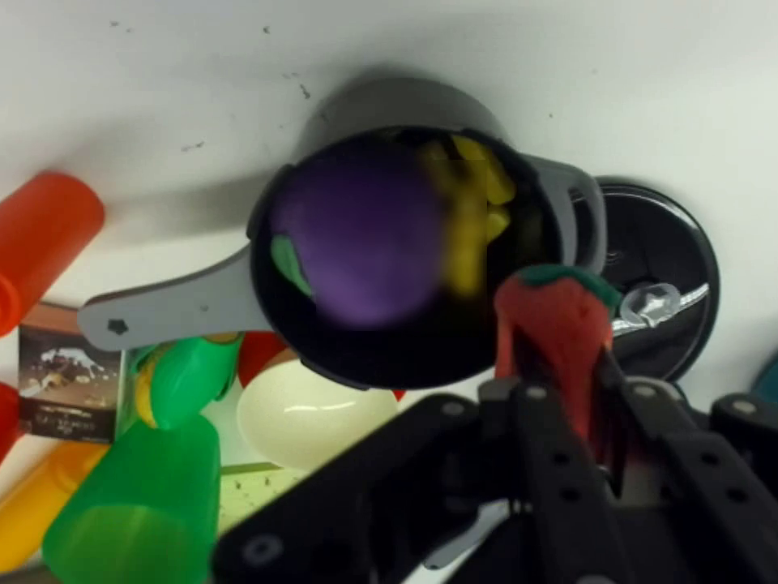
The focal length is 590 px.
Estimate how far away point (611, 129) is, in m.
0.28
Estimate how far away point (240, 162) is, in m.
0.28
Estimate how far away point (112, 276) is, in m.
0.30
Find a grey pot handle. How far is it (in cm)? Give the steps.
Location: (200, 305)
Opposite edges: (85, 335), (253, 289)
Apparent size = sqrt((253 - 85)**2 + (335 - 289)**2) = 174 px
Physical size ~ 7.0 cm
Distance from the camera = focal length * physical size / apparent size = 590 * 7.0 / 174 = 23.7 cm
